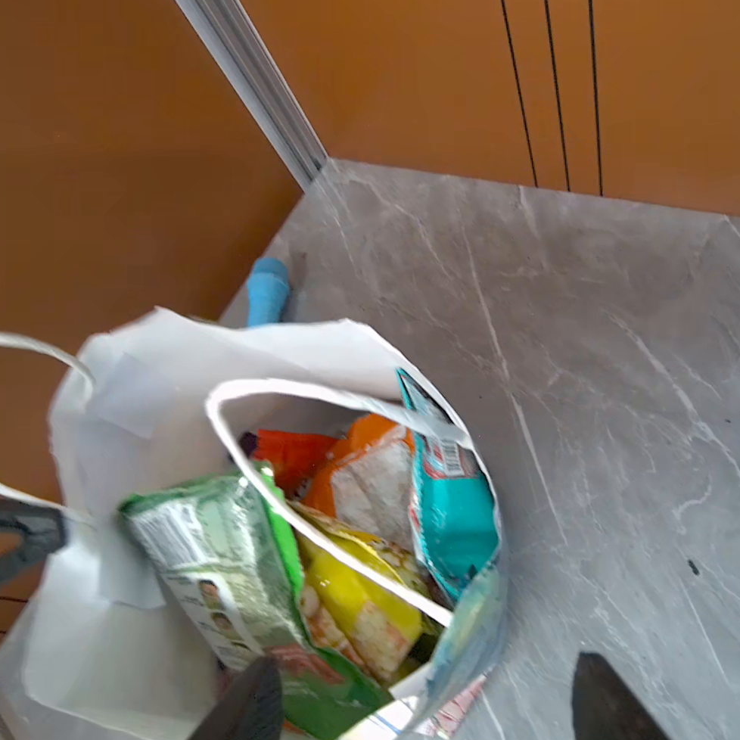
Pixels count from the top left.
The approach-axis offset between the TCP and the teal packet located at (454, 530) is 13 cm.
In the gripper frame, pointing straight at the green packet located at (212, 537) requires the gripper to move down.
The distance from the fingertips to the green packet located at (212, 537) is 18 cm.
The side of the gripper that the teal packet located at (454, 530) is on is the right.
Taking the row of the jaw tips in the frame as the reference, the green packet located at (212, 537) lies above it.
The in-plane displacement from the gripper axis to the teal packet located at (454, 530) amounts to 2 cm to the right and 8 cm down.
